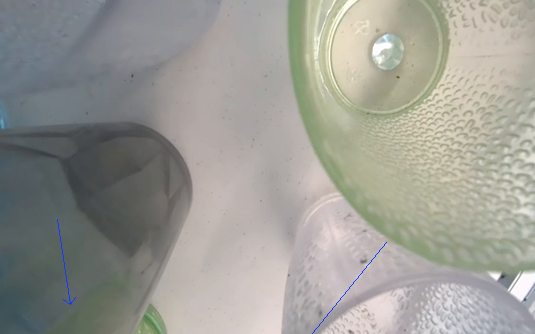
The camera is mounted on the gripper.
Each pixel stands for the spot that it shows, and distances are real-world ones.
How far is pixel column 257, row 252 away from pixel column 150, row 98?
~8.7 centimeters
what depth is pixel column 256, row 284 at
~17.0 centimeters
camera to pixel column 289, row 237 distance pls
~16.2 centimeters
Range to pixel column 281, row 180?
~15.4 centimeters
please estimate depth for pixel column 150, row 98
~14.9 centimeters
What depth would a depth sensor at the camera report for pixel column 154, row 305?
~17.9 centimeters
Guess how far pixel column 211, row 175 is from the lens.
~15.6 centimeters
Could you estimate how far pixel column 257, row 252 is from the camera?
~16.5 centimeters
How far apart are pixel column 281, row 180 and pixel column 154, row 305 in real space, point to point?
~9.9 centimeters
